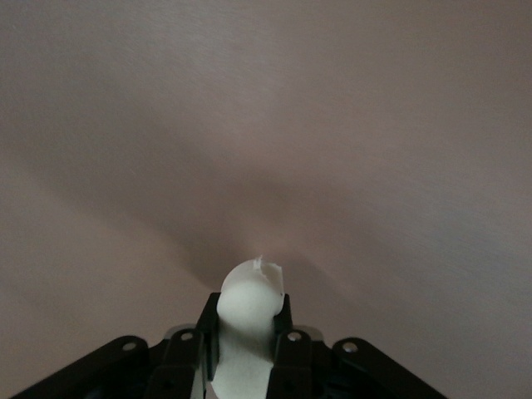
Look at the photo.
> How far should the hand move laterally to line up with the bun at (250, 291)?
0.3 cm to the right.
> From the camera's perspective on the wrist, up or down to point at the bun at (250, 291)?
Up.
